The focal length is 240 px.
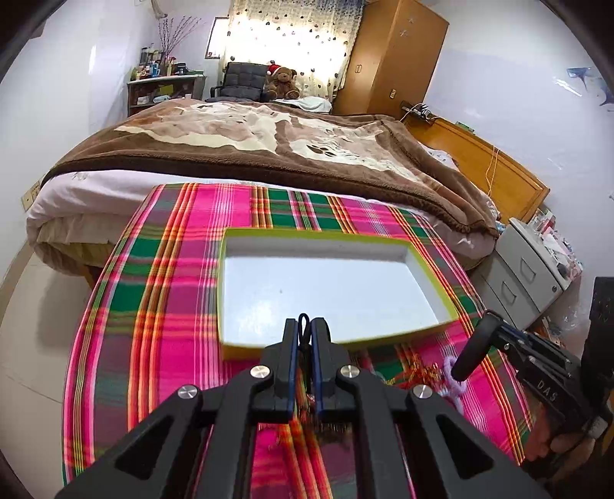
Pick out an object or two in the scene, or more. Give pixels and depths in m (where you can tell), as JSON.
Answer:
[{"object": "teddy bear", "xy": [283, 82], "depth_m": 1.890}, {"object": "shallow yellow-rimmed tray", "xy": [371, 288], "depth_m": 0.297}, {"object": "dark chair", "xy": [241, 79], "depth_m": 1.759}, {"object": "brown blanket", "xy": [268, 149]}, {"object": "thin black cord bracelet", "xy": [304, 323]}]

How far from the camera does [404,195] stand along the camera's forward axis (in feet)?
2.018

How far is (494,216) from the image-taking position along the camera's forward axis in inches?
37.43

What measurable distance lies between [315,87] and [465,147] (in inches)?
67.34

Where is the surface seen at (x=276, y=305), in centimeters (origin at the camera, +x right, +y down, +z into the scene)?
(-2.8, 4.3, 24.5)

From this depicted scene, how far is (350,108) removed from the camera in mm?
1887

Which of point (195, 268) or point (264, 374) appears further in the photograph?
point (195, 268)

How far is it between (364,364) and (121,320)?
0.251 meters

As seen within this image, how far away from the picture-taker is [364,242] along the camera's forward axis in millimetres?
330

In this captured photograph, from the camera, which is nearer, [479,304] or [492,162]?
[479,304]

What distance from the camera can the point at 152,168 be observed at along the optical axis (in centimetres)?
44.6

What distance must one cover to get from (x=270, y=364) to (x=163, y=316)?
17.0 cm

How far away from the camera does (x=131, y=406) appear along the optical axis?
129mm

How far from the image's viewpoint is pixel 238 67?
66.65 inches

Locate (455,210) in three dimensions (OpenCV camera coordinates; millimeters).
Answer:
(556, -196, 716)

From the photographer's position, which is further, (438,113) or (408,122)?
(408,122)

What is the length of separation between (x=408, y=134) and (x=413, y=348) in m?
1.750

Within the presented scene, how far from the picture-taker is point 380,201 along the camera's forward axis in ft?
1.989
